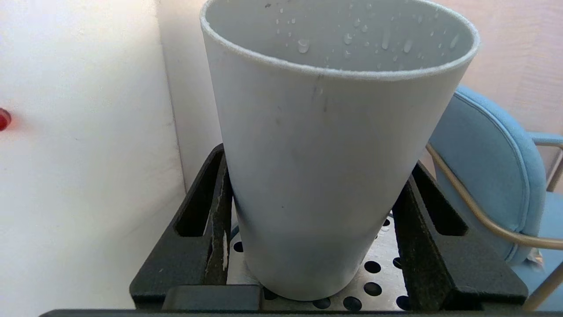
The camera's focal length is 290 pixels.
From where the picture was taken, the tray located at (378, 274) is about 16.3 centimetres away.
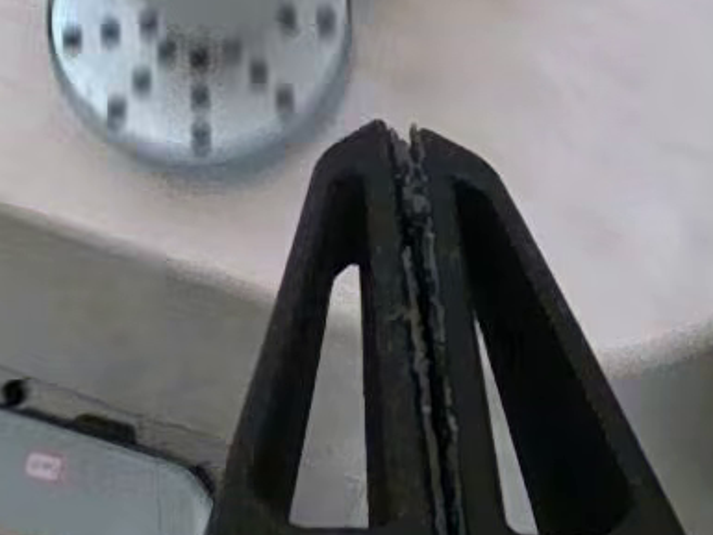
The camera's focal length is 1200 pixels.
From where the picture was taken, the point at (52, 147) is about 49.7 centimetres away.
